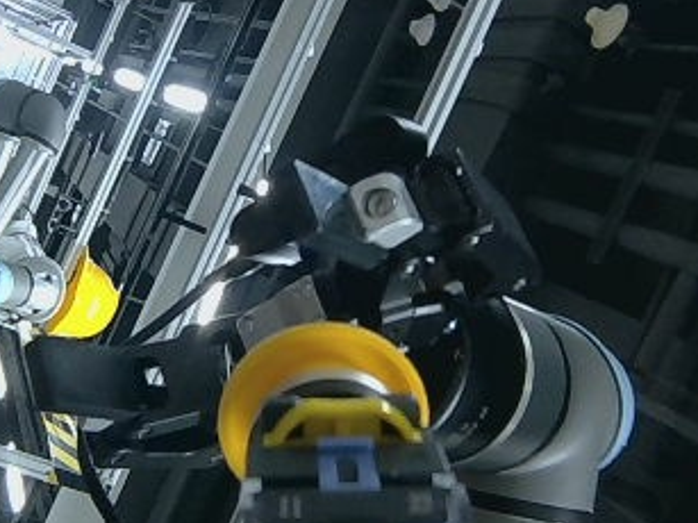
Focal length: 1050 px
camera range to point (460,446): 39.4 centimetres
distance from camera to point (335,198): 34.3 centimetres
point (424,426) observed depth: 16.1 centimetres
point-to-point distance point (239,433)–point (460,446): 22.4 centimetres
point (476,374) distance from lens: 35.9 centimetres
